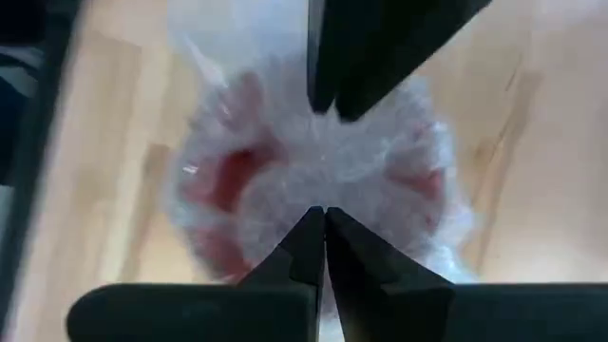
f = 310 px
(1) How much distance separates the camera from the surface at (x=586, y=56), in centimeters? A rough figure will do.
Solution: about 18cm
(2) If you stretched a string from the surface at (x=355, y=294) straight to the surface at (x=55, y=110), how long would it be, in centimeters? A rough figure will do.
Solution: about 19cm
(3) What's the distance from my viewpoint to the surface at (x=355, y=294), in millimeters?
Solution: about 70mm
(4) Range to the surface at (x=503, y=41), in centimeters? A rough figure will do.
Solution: about 18cm
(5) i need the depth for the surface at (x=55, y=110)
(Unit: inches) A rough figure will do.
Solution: about 7in
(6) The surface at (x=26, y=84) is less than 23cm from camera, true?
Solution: yes
